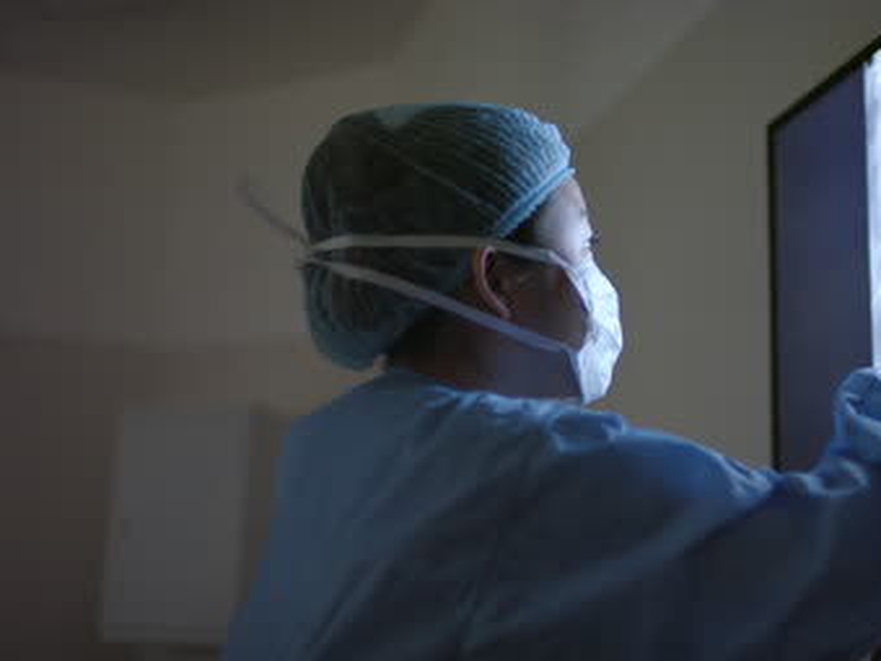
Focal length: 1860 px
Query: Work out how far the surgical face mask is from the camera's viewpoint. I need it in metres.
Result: 1.58 m.
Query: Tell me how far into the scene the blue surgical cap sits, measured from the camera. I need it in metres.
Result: 1.52 m.
